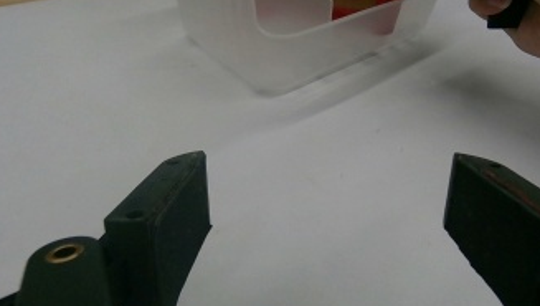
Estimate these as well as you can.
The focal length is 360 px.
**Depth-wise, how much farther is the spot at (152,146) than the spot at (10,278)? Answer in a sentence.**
Relative to the spot at (10,278), the spot at (152,146) is further back by 63 millimeters.

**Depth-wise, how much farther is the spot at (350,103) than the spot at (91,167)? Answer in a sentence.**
Relative to the spot at (91,167), the spot at (350,103) is further back by 59 millimeters.

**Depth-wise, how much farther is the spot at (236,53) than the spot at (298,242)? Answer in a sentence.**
Relative to the spot at (298,242), the spot at (236,53) is further back by 83 millimeters.

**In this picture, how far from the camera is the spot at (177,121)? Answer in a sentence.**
In camera coordinates, the spot at (177,121) has a depth of 242 millimeters.

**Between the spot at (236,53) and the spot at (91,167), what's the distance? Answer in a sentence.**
A straight line from the spot at (236,53) to the spot at (91,167) would be 124 millimeters long.

